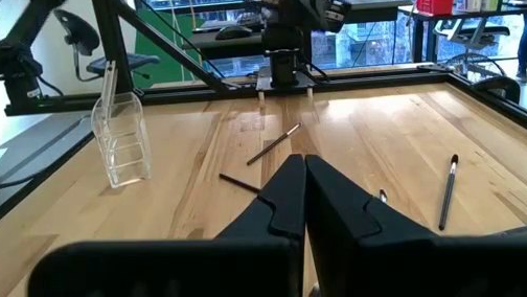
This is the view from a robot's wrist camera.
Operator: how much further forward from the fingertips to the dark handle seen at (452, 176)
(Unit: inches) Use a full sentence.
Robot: Ignoring sideways offset, the dark handle seen at (452, 176) is ahead of the fingertips along the gripper's axis by 10.2 in.
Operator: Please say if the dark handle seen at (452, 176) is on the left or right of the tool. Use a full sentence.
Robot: In the photo, the dark handle seen at (452, 176) is found to the right of the gripper.
